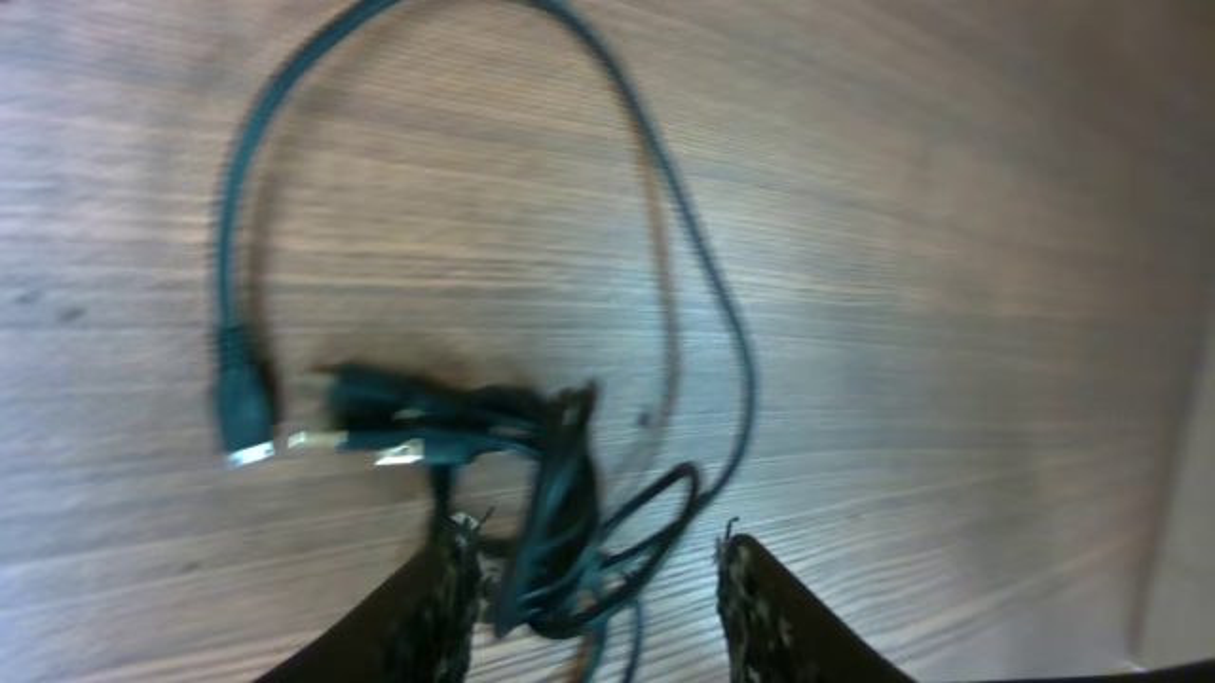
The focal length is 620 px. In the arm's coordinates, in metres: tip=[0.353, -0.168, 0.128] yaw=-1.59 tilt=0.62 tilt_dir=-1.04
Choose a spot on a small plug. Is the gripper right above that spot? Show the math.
Small plug: at (242, 387)
Spot straight below the gripper: (403, 392)
Offset right in the picture ≈ -0.046 m
Offset up in the picture ≈ 0.006 m
Picture right, in the arm's axes = (cos(yaw), sin(yaw)) = (cos(-1.59), sin(-1.59)) = (-0.019, -1.000)
Picture up, in the arm's axes = (-sin(yaw), cos(yaw)) = (1.000, -0.019)
Move = offset right × picture right + offset up × picture up = -0.046 × (-0.019, -1.000) + 0.006 × (1.000, -0.019) = (0.007, 0.046) m
Target = tip + move = (0.353, -0.168) + (0.007, 0.046) = (0.360, -0.122) m
Length of the move = √(0.007² + 0.046²) = 0.047 m
Lined up (within 0.02 m)? 0.047 ≥ 0.02, so no
